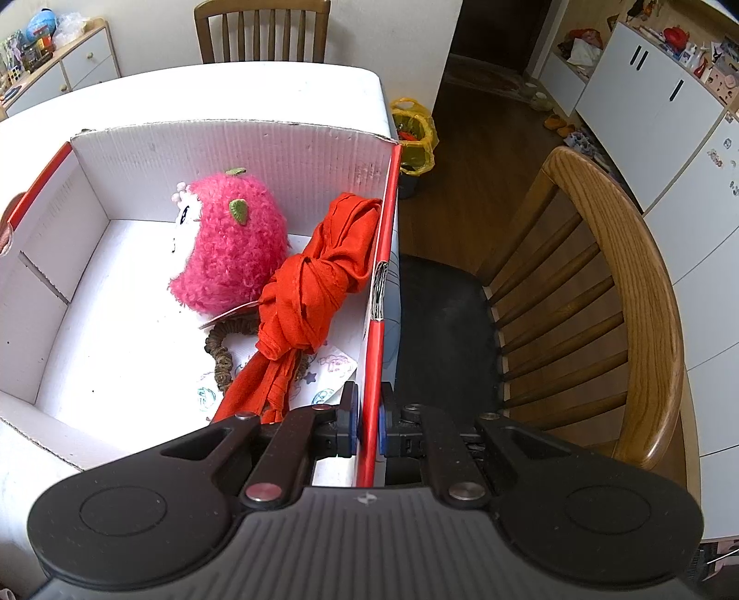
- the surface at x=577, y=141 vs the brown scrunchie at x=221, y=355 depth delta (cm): 126
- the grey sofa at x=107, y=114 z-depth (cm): No grey sofa in this image
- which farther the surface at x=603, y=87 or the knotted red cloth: surface at x=603, y=87
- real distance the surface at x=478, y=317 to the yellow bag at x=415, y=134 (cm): 88
